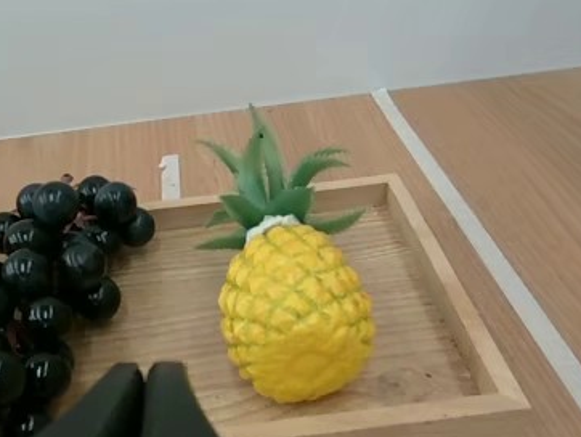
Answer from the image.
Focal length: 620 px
<question>If you stretched a string from the point at (312,77) straight to the point at (328,262), how long would it be? In metres, please.</question>
<answer>0.273m</answer>
<question>The point at (504,204) and the point at (408,118): which of them is farther from the lens?</question>
<answer>the point at (408,118)</answer>
<question>camera to the point at (341,410) distance pls
In metres, please.</question>
<answer>0.246m</answer>
<question>How far back from the lens is the point at (312,77)? In metres, please.</question>
<answer>0.478m</answer>
<question>What distance is the point at (259,293) from the camera at? In metres, please.</question>
<answer>0.224m</answer>
<question>how far is it the point at (259,293) to the point at (76,90)
In metres, please.</question>
<answer>0.295m</answer>
<question>Is the point at (328,262) more remote from the camera than the point at (76,90)? (Y/N)</question>
<answer>N</answer>
